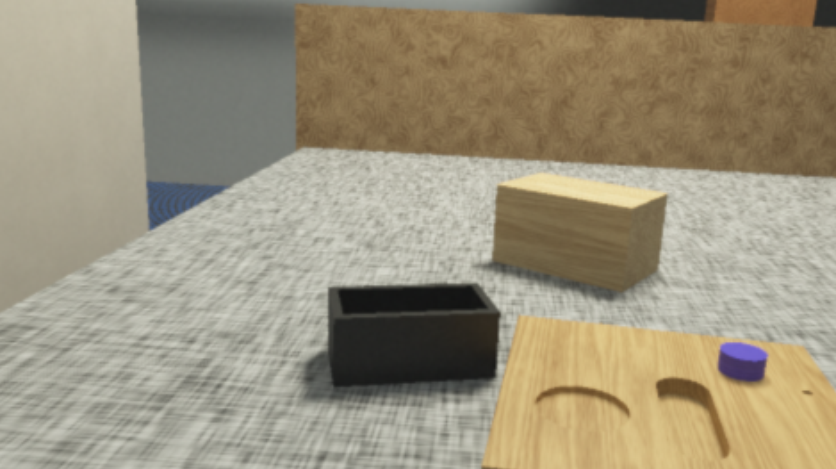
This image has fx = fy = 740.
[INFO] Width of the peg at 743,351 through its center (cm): 2.3 centimetres
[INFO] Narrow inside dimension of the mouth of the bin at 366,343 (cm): 3.7 centimetres
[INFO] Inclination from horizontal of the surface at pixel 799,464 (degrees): 0 deg
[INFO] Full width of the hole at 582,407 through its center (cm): 4.3 centimetres
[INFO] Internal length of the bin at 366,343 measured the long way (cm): 7.6 centimetres
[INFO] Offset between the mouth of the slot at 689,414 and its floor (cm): 0.9 centimetres
